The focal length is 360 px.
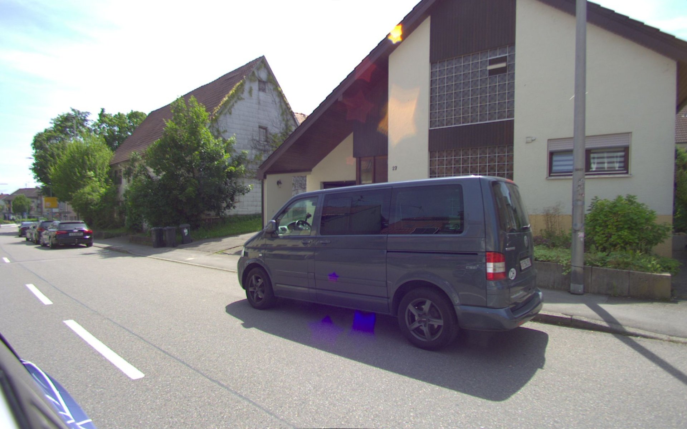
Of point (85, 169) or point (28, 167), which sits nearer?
point (85, 169)

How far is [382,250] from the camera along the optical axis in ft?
14.1

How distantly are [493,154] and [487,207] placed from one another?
7434 millimetres

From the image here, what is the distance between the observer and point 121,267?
11558mm

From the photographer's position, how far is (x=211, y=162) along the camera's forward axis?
2017 cm

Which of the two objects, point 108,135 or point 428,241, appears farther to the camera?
point 108,135

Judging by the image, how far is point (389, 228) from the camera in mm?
4289

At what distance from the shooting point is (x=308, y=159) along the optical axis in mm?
15679

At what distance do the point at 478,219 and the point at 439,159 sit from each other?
7890 millimetres

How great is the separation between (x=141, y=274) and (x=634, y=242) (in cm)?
1149

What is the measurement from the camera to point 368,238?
174 inches

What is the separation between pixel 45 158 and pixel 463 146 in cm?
5613

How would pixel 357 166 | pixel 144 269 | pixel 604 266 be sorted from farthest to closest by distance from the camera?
pixel 357 166 → pixel 144 269 → pixel 604 266

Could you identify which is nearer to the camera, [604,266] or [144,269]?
[604,266]

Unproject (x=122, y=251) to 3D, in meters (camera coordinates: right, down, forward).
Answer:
(-9.97, 1.73, 16.48)

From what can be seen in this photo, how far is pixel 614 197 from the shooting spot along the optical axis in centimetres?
855

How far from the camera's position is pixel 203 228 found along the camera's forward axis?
752 inches

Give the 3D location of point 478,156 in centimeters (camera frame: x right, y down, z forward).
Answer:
(412, -163, 1047)

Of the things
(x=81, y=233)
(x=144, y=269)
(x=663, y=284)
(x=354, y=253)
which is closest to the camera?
(x=354, y=253)

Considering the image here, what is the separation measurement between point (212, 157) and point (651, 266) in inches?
703

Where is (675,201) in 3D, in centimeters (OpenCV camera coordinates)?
(751, -27, 793)

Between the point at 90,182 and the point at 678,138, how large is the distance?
31853mm

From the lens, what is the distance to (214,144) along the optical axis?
18.4 meters
